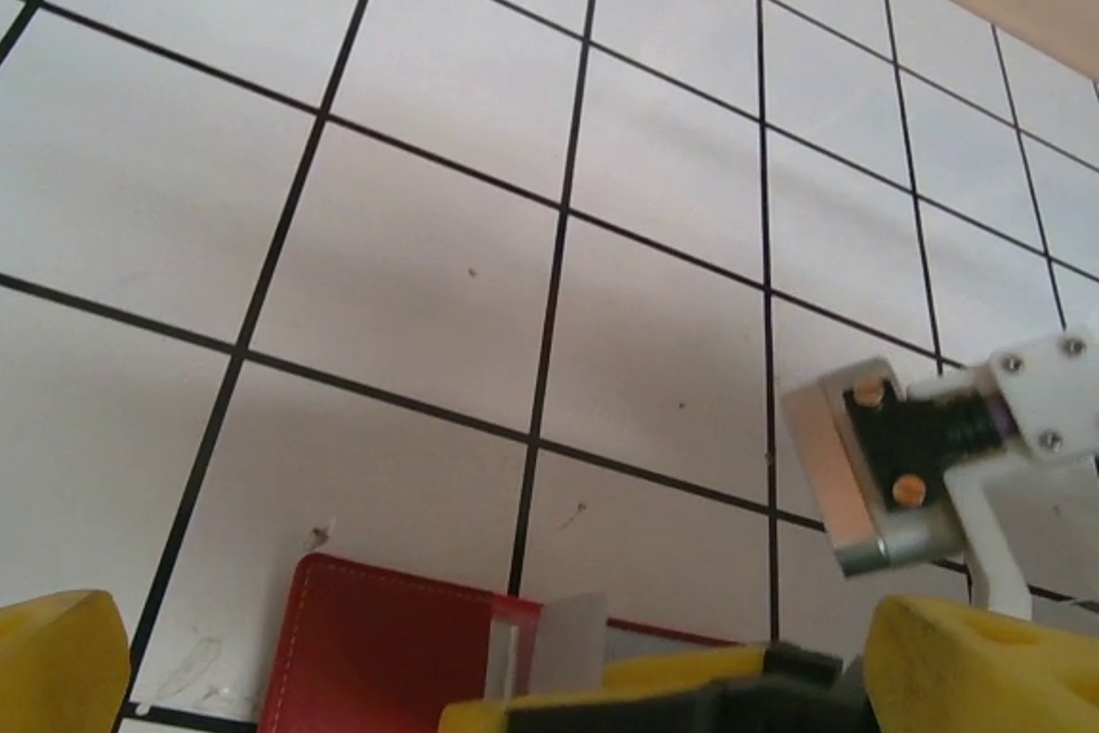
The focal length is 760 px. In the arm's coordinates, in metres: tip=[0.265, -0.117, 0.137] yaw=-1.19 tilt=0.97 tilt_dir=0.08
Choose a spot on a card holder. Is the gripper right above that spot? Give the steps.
Card holder: pixel (363, 676)
Going straight down, the gripper lands at: (302, 676)
Offset right in the image ≈ 0.016 m
Offset up in the image ≈ 0.000 m
Image right, in the arm's axes = (cos(yaw), sin(yaw)) = (cos(-1.19), sin(-1.19)) = (0.372, -0.928)
Image up, in the arm's axes = (-sin(yaw), cos(yaw)) = (0.928, 0.372)
Move = offset right * image right + offset up * image up = 0.016 * (0.372, -0.928) + 0.000 * (0.928, 0.372) = (0.006, -0.015) m
New position = tip + move = (0.265, -0.117) + (0.006, -0.015) = (0.271, -0.132) m
Distance to move = sqrt(0.006^2 + (-0.015)^2) = 0.016 m
Lined up (within 0.02 m)? 0.016 < 0.02, so yes
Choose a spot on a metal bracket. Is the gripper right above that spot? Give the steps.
Metal bracket: pixel (870, 466)
Going straight down, the gripper lands at: (302, 676)
Offset right in the image ≈ 0.080 m
Offset up in the image ≈ 0.033 m
Image right, in the arm's axes = (cos(yaw), sin(yaw)) = (cos(-1.19), sin(-1.19)) = (0.372, -0.928)
Image up, in the arm's axes = (-sin(yaw), cos(yaw)) = (0.928, 0.372)
Move = offset right * image right + offset up * image up = 0.080 * (0.372, -0.928) + 0.033 * (0.928, 0.372) = (0.060, -0.062) m
New position = tip + move = (0.265, -0.117) + (0.060, -0.062) = (0.325, -0.179) m
Distance to move = sqrt(0.060^2 + (-0.062)^2) = 0.086 m
Lined up (within 0.02 m)? 0.086 >= 0.02, so no
